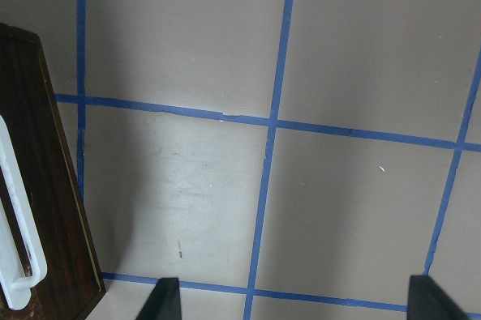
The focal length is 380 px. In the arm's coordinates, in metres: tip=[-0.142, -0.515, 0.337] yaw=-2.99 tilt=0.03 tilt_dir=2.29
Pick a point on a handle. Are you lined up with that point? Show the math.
Handle: pixel (17, 285)
Spot straight below the gripper: (276, 162)
Offset right in the image ≈ -0.238 m
Offset up in the image ≈ -0.081 m
Image right, in the arm's axes = (cos(yaw), sin(yaw)) = (cos(-2.99), sin(-2.99)) = (-0.989, -0.151)
Image up, in the arm's axes = (-sin(yaw), cos(yaw)) = (0.151, -0.989)
Move = offset right × image right + offset up × image up = -0.238 × (-0.989, -0.151) + (-0.081) × (0.151, -0.989) = (0.223, 0.116) m
Target = tip + move = (-0.142, -0.515) + (0.223, 0.116) = (0.081, -0.399) m
Distance to move = √(0.223² + 0.116²) = 0.251 m
Lined up (within 0.02 m)? 0.251 ≥ 0.02, so no
